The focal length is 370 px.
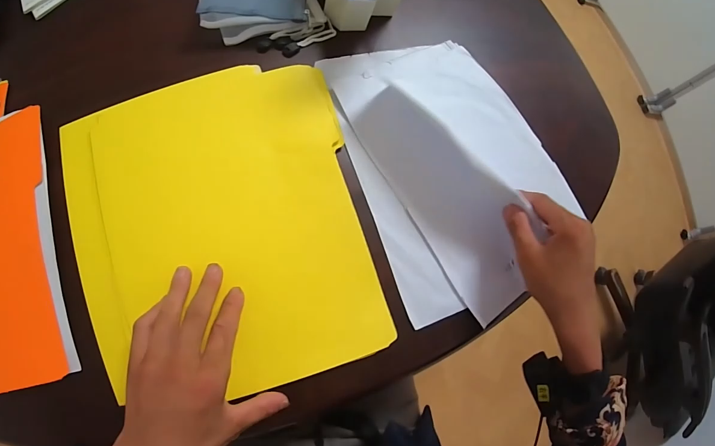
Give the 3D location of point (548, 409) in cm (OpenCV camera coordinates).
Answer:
(20.8, 18.6, 31.4)

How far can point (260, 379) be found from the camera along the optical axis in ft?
0.918

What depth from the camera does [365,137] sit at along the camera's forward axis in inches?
14.40

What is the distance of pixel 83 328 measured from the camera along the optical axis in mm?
255

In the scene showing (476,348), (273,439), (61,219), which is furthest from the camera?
(476,348)

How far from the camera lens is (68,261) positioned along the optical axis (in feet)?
0.865

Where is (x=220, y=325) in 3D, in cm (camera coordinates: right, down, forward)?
(-10.1, 7.6, 25.5)

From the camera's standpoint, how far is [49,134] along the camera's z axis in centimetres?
28.2

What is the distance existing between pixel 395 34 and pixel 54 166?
1.360ft

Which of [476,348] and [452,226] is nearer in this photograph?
[452,226]

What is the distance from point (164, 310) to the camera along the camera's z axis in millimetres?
252

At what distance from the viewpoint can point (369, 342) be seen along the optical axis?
1.024 feet

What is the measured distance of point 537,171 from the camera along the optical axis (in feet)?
1.348

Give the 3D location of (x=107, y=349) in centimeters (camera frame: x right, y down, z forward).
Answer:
(-21.8, 11.0, 25.9)

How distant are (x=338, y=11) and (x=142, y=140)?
0.251 metres

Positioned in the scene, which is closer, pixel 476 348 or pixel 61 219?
pixel 61 219

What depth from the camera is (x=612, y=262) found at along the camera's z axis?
1432 mm

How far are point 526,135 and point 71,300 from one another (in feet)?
1.709

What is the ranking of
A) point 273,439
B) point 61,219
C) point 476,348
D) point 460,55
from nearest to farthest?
1. point 61,219
2. point 273,439
3. point 460,55
4. point 476,348

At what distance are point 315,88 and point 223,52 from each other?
0.113 metres

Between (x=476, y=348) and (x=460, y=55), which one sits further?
(x=476, y=348)

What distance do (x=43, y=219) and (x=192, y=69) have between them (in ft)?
0.712

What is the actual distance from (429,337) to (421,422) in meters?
0.209
